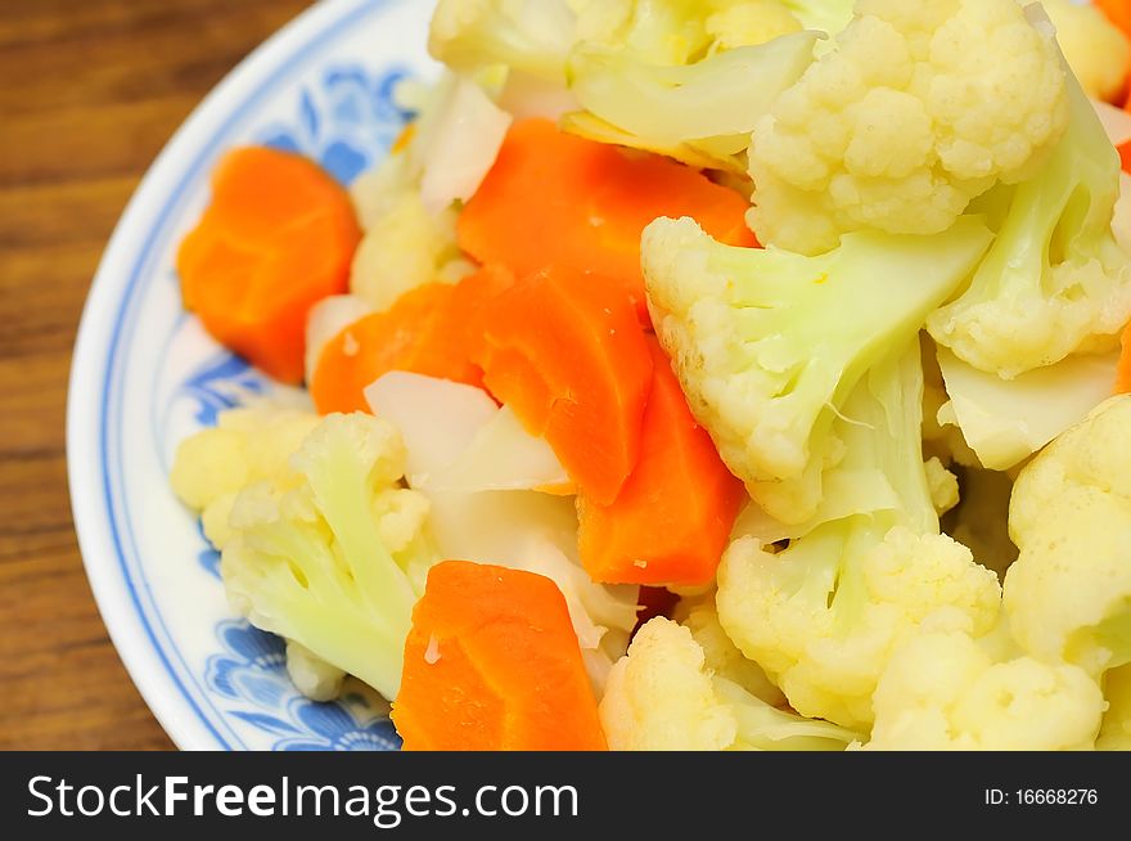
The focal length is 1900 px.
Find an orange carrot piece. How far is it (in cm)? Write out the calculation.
Position in the image: (586, 207)
Endpoints: (468, 202), (746, 210)
Size in pixels = sqrt((746 - 468)**2 + (210 - 202)**2) = 278 px
Real size ~ 4.8 cm
Distance from the camera = focal length * real size / size in pixels = 1900 * 4.8 / 278 = 32.8 cm
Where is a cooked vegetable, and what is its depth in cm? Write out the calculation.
Position in the image: (856, 571)
Endpoints: (798, 710), (918, 351)
Size in pixels = sqrt((918 - 798)**2 + (710 - 351)**2) = 379 px
Real size ~ 5.8 cm
Distance from the camera = focal length * real size / size in pixels = 1900 * 5.8 / 379 = 29.1 cm
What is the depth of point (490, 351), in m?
0.314
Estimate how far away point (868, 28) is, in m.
0.284
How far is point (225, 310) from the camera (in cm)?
36.2
